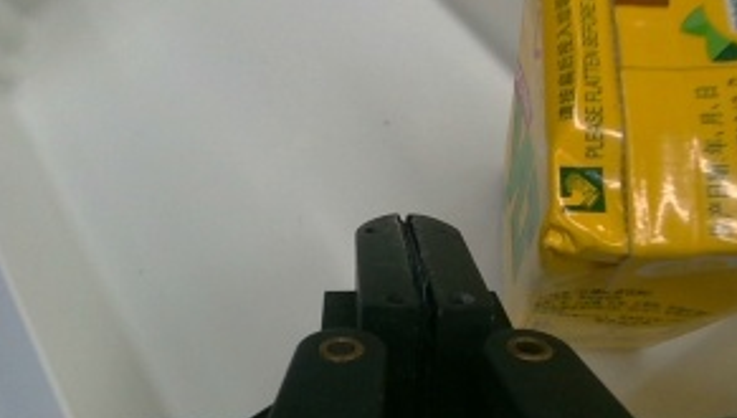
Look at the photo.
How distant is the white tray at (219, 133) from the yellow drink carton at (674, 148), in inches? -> 6.9 in
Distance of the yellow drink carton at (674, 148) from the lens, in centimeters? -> 7.6 cm
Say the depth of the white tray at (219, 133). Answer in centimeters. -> 21.9 cm
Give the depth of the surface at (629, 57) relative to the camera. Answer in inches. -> 3.2 in
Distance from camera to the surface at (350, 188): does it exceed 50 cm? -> no
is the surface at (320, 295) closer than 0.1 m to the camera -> no
